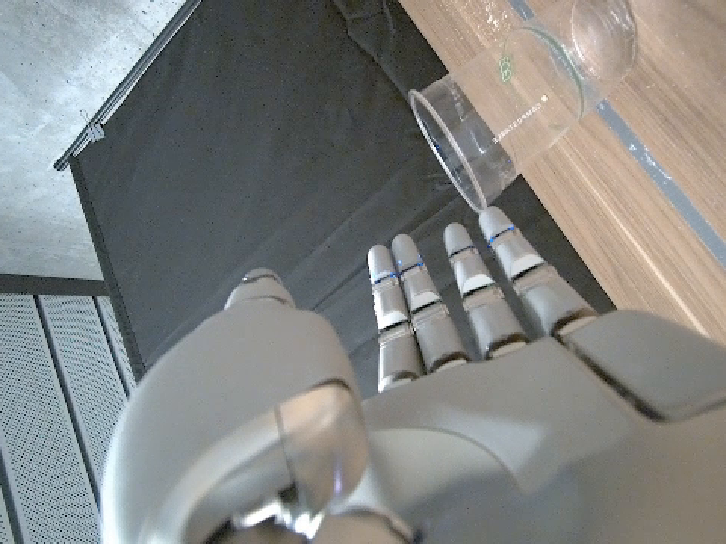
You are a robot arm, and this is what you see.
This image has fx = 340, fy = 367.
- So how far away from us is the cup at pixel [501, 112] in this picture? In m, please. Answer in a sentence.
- The camera sees the cup at pixel [501, 112] at a depth of 0.198 m.
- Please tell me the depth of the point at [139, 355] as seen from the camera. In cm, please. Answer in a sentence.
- The camera is separated from the point at [139, 355] by 78.4 cm.
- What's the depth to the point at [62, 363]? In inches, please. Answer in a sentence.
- The point at [62, 363] sits 53.7 in from the camera.
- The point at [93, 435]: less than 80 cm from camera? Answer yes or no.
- no
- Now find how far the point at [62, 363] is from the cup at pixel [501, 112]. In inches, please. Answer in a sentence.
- The vector from the cup at pixel [501, 112] to the point at [62, 363] has a length of 67.6 in.
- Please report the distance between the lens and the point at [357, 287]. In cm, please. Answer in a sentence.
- The point at [357, 287] sits 59.0 cm from the camera.
